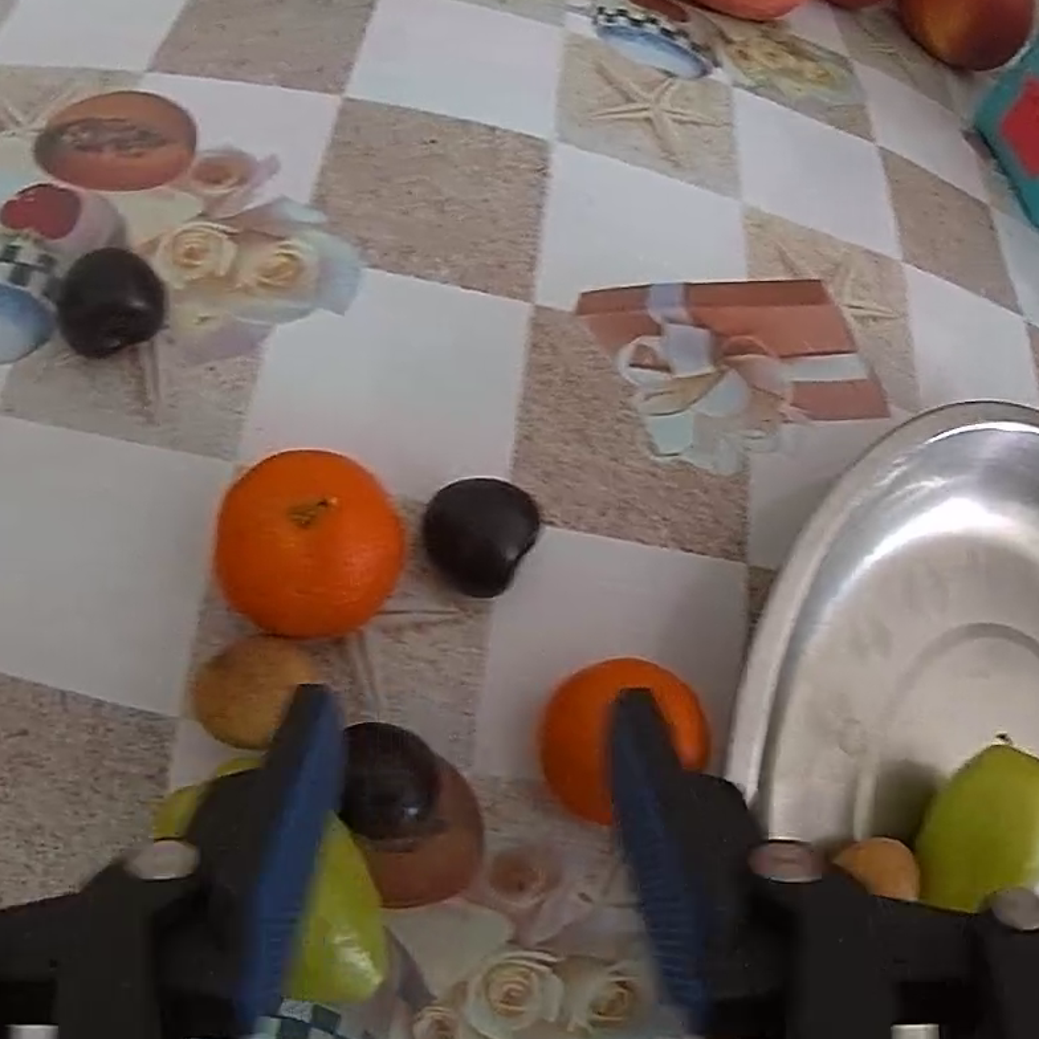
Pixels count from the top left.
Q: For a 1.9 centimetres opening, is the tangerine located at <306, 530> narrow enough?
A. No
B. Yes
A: A
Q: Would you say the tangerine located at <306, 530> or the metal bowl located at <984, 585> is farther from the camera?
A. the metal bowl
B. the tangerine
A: A
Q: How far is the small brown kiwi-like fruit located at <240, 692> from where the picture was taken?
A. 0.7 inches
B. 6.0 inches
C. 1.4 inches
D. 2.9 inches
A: B
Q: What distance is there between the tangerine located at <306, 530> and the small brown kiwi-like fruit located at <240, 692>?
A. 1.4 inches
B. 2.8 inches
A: A
